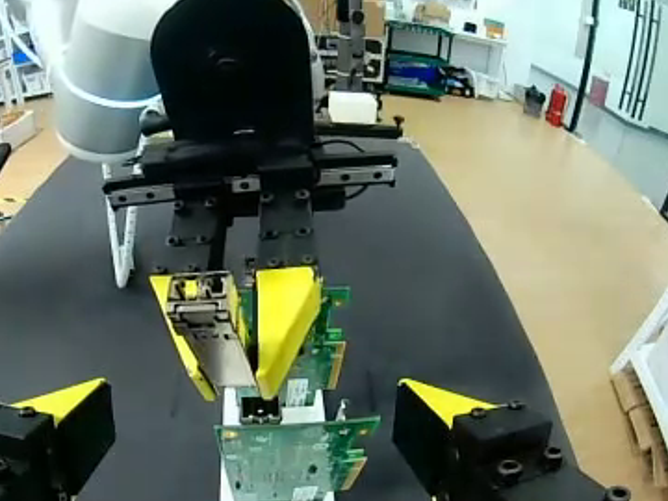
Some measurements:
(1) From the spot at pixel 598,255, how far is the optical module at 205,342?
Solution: 2387 mm or so.
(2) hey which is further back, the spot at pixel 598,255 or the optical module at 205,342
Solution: Farther: the spot at pixel 598,255
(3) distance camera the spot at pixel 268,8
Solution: 132 mm or so.
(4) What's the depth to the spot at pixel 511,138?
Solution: Around 3123 mm.
